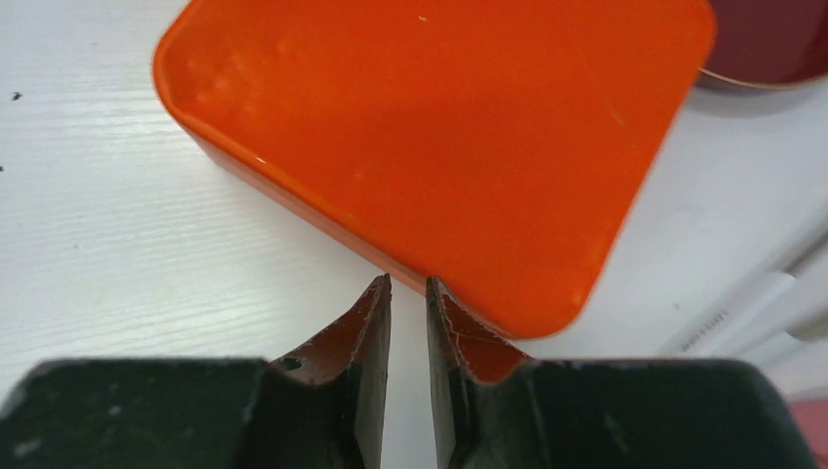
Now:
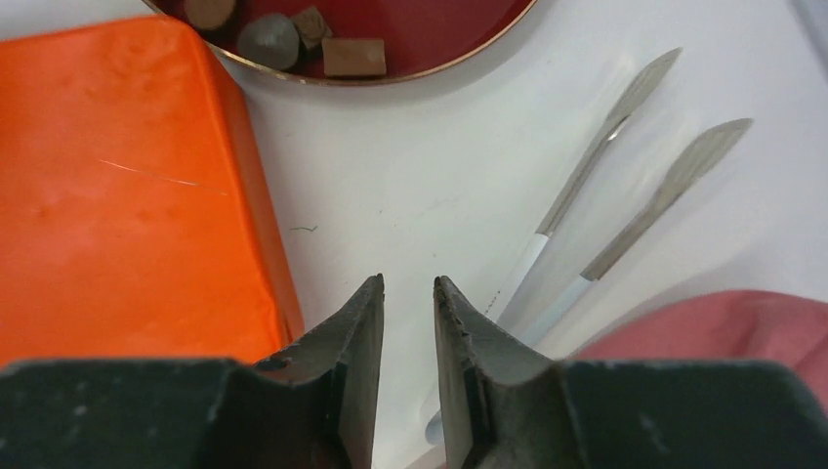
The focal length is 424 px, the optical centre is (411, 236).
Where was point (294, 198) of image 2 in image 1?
hidden
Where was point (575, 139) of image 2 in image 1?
[811, 203]
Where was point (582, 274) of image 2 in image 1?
[787, 330]
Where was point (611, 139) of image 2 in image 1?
out of view
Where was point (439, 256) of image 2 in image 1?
[672, 255]
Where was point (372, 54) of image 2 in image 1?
hidden
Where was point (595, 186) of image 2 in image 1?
[814, 253]
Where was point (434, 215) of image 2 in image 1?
[680, 214]
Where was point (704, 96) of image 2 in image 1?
out of view
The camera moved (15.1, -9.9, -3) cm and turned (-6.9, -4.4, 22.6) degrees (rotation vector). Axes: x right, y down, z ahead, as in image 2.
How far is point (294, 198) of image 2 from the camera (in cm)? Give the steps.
Same point in image 1: hidden, so can't triangulate
Depth ≈ 26.1 cm
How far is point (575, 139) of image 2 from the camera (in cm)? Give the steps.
Same point in image 1: (811, 203)
Lens distortion: small
With the camera's turn undone = (811, 203) rotated by (6.9, 4.4, -22.6) degrees = (835, -31)
Disparity in x = 835 - 575 = 260 px
Pixels from centre = 835 - 411 = 424 px
Depth = (focal length × move right - pixels from centre × move ahead) / disparity = (424 × 15.1 - 424 × (-3)) / 260 = (6402.4 - (-1272)) / 260 = 7674.4 / 260 = 29.5 cm
